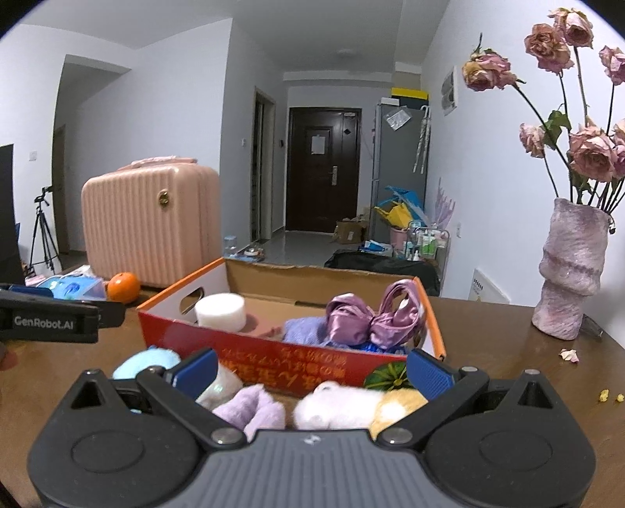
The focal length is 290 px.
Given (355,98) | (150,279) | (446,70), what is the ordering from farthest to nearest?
1. (355,98)
2. (446,70)
3. (150,279)

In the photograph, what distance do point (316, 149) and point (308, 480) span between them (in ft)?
15.970

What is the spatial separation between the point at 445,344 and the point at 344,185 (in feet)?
14.698

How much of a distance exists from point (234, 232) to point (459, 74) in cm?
268.8

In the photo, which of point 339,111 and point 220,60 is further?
point 339,111

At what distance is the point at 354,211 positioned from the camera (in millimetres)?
4664

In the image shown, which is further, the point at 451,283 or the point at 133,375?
the point at 451,283

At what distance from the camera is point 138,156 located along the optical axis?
2.588 m

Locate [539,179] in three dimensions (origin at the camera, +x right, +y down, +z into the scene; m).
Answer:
(0.785, -0.358, 0.738)

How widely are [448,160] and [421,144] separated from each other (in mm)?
813

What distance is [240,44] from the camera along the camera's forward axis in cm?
228.1

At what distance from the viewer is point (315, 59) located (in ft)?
10.620

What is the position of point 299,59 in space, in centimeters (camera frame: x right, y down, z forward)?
(-20.1, -317.1, 325.5)

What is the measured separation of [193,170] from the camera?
0.456 metres

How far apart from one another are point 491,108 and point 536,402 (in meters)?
1.564

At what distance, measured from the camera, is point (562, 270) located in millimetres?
356

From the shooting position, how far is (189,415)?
0.062 m

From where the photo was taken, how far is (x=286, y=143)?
4366mm

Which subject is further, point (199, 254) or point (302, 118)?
point (302, 118)

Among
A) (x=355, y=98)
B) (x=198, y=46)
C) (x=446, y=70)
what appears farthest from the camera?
(x=355, y=98)

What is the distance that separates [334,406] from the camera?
0.697ft

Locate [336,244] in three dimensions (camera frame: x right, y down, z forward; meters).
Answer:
(0.327, -0.551, 4.188)

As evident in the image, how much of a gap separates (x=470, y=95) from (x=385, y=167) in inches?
55.97
